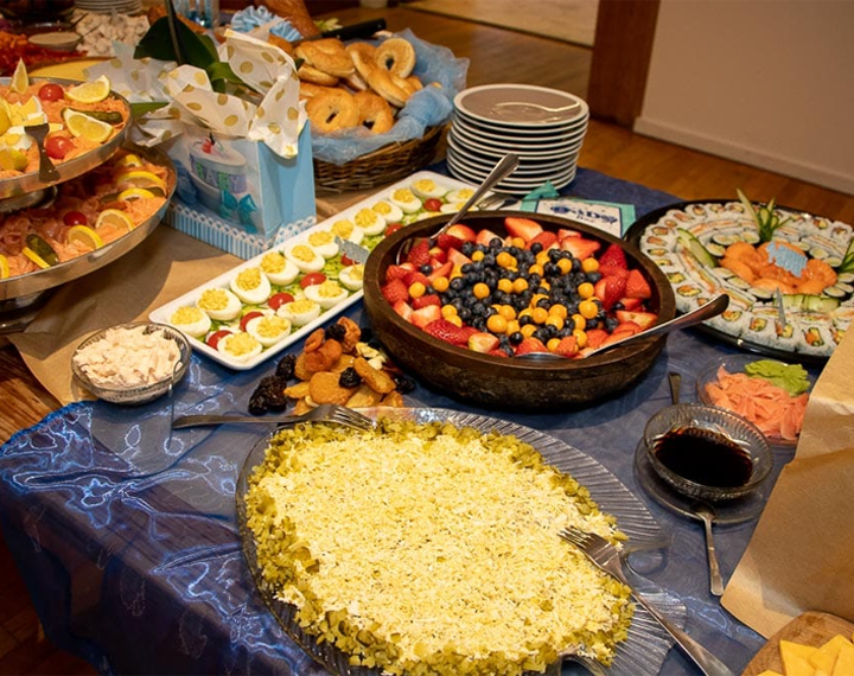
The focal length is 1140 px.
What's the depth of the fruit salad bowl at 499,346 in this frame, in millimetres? I'd say 1338 millimetres.
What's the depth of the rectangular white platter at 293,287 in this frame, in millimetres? I'd say 1516 millimetres.
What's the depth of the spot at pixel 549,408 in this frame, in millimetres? I'd say 1310 millimetres.
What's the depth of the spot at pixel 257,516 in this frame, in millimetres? I'd say 1123 millimetres.
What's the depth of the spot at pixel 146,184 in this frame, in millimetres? I'd say 1530 millimetres.
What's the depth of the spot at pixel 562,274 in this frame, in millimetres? I'd say 1444 millimetres.
